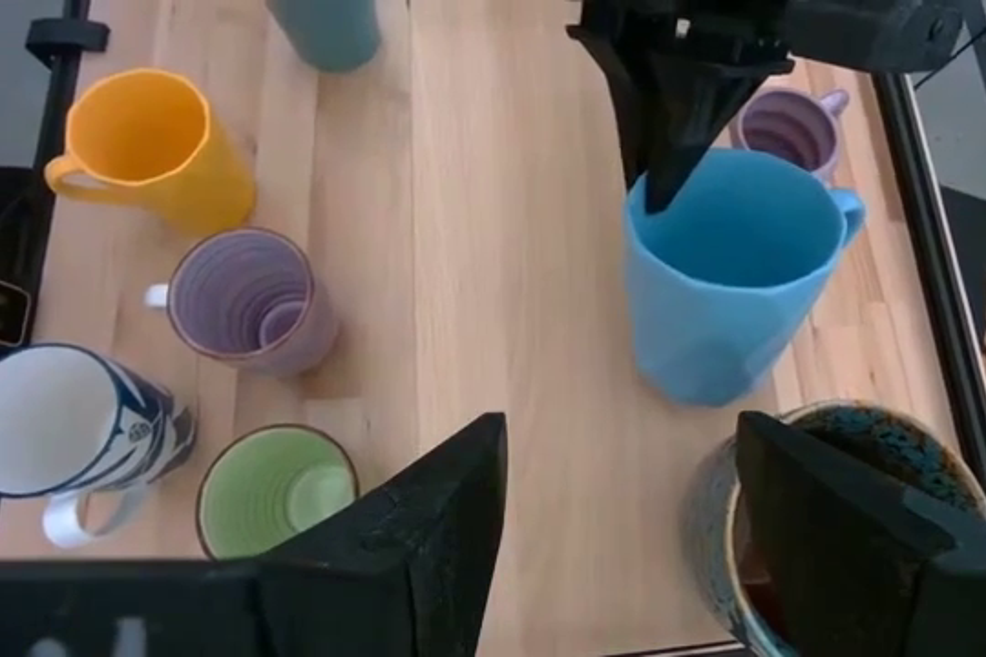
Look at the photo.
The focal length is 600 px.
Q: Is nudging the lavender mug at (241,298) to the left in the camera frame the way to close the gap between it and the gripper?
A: no
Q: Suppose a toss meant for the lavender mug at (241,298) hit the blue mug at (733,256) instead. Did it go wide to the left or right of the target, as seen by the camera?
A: right
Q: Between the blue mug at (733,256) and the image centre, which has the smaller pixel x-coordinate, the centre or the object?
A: the centre
